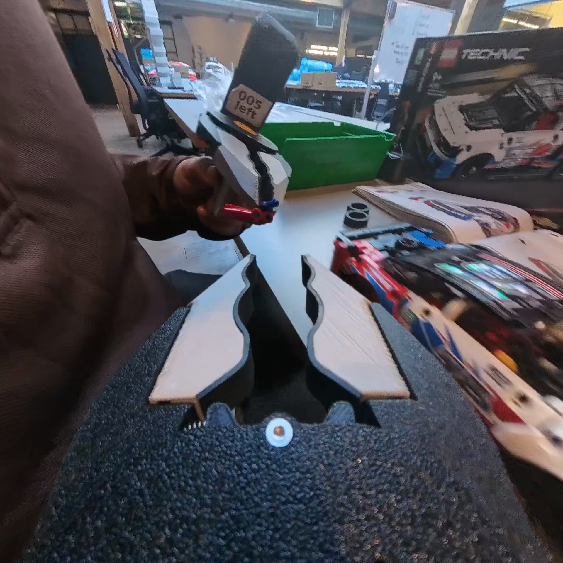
The surface at column 316, row 133 and the surface at column 132, row 58: which one is nearer to the camera?
The surface at column 316, row 133
Distance, the surface at column 221, row 285 to the surface at column 132, row 58?
Approx. 239.7 inches
Depth order question: does the surface at column 221, row 285 come after the surface at column 57, row 488 going away from the camera?
Yep
depth check: the surface at column 535, row 522 beyond the surface at column 139, row 16?
Nope
What's the depth to the surface at column 284, row 488?
Approx. 1.7 inches
